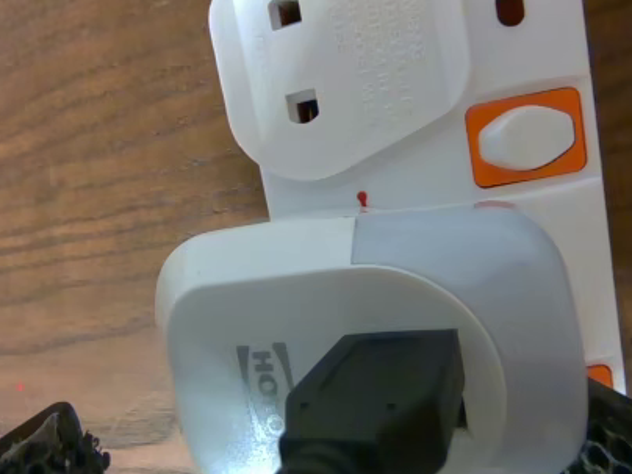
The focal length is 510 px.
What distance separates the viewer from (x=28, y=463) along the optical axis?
69 millimetres

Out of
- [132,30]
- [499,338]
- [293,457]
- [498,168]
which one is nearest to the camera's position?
[293,457]

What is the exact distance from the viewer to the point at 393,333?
6.9cm

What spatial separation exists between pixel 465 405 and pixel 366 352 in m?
0.018

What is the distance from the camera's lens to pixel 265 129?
10.3 cm

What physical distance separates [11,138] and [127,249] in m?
0.053

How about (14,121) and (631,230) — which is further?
(14,121)

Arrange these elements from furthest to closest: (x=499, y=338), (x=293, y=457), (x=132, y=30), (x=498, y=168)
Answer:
(x=132, y=30)
(x=498, y=168)
(x=499, y=338)
(x=293, y=457)

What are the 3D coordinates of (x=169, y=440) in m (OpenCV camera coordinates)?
(-0.048, 0.066, 0.162)

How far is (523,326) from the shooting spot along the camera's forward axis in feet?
0.226

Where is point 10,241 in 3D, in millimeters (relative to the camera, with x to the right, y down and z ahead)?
(-103, 2, 166)

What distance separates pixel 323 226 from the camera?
80 millimetres

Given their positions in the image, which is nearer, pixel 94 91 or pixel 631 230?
pixel 631 230

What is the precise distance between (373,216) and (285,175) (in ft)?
0.100

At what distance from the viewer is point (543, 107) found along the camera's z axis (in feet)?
0.312

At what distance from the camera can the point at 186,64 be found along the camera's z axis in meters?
0.137

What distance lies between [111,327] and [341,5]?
0.120m

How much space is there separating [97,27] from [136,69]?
1.7cm

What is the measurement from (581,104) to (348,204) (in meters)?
0.047

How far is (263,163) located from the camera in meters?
0.105

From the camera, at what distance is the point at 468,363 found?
6.9 cm

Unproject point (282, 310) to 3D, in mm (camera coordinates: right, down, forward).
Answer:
(-5, 11, 76)

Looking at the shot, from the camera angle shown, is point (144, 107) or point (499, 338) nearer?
point (499, 338)
